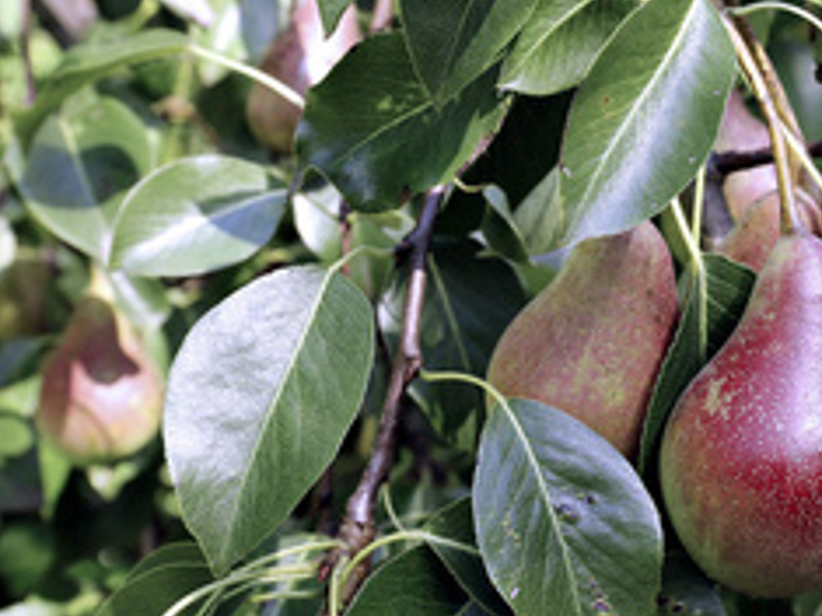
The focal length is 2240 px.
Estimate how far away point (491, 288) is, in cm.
72.2
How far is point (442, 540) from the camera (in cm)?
60.3
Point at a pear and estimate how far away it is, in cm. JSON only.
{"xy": [785, 435], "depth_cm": 57.1}
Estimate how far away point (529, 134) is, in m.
0.66
